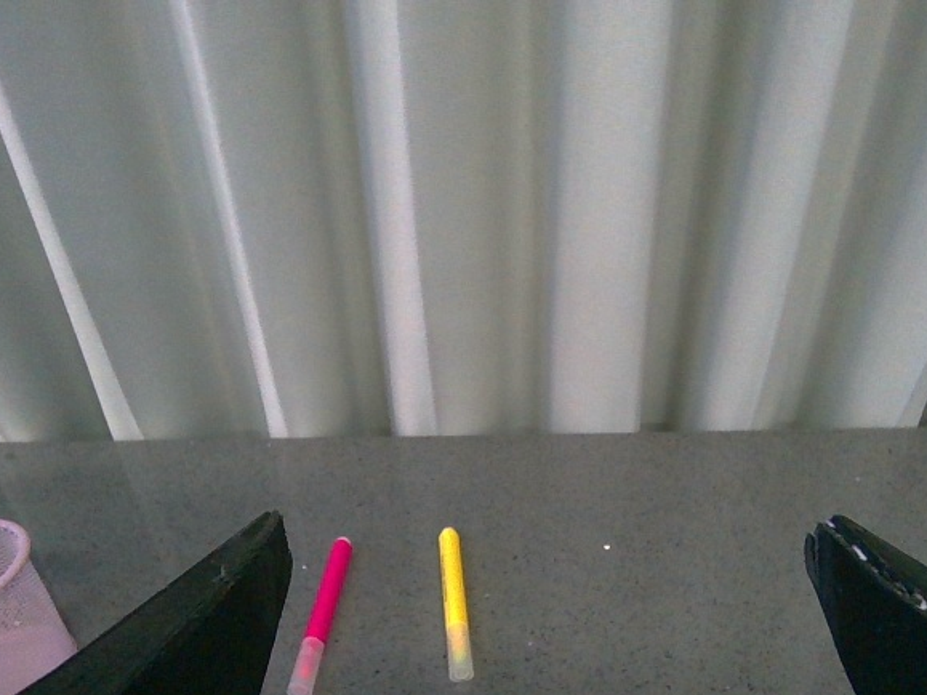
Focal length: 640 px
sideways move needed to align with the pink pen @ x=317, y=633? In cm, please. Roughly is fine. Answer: left by 12
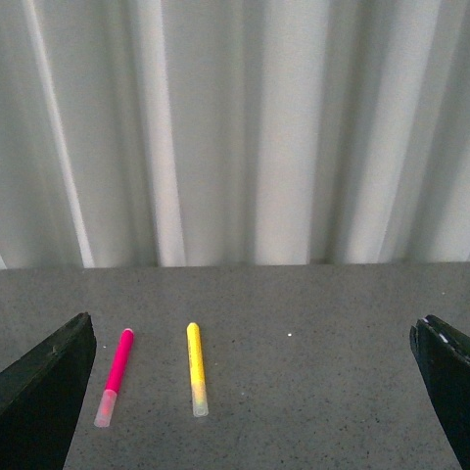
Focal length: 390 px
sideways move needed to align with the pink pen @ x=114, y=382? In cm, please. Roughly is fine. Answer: left by 12
